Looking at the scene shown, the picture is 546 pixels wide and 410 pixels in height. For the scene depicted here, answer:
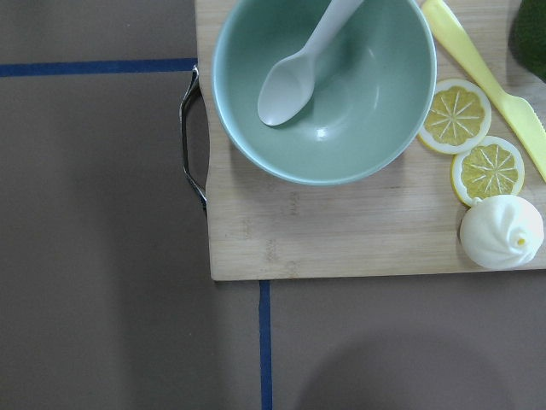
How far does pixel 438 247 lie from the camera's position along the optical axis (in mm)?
323

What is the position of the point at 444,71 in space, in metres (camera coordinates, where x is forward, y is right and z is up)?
(0.308, 0.133, 0.103)

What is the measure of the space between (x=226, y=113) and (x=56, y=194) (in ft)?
0.61

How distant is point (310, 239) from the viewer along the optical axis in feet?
1.06

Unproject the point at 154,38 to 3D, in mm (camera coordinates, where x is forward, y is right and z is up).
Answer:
(322, -97, 135)

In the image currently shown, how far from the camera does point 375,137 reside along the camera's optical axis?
0.26 meters

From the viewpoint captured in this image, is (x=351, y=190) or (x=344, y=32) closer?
(x=344, y=32)

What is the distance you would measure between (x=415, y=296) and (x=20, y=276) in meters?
0.34

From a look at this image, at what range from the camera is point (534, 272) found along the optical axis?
0.34 meters

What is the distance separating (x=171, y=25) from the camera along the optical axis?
12.62 inches

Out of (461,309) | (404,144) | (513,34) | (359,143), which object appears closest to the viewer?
(404,144)

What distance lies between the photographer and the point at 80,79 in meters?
0.33

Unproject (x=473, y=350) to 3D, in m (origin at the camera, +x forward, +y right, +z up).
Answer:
(0.343, 0.174, -0.128)

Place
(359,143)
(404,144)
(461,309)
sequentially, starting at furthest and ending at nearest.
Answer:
(461,309)
(359,143)
(404,144)

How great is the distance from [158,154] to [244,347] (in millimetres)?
183

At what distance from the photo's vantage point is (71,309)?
1.139 ft

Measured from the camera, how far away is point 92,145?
0.33 m

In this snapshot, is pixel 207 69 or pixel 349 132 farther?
pixel 207 69

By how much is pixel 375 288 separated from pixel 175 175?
0.20m

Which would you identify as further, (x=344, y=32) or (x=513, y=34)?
(x=513, y=34)

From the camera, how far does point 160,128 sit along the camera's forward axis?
0.33 m

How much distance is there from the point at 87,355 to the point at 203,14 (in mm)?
306

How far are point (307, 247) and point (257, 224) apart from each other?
1.79 inches
